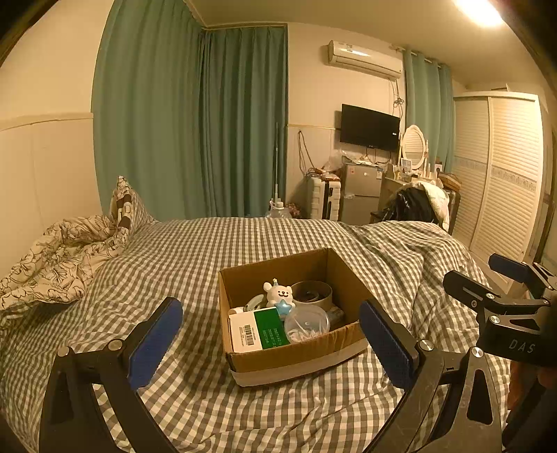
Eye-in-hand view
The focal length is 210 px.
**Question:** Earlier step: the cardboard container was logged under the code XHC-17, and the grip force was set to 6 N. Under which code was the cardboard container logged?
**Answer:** The cardboard container was logged under the code XHC-17.

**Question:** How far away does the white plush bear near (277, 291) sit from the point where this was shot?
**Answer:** approximately 0.356 m

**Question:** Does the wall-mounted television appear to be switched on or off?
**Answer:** The television appears to be switched off.

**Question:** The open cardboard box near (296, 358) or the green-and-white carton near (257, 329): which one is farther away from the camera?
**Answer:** the green-and-white carton

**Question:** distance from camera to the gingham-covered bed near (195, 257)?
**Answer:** approximately 0.566 m

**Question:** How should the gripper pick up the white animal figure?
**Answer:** Gently, around its body.

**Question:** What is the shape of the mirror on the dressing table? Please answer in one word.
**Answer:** Oval

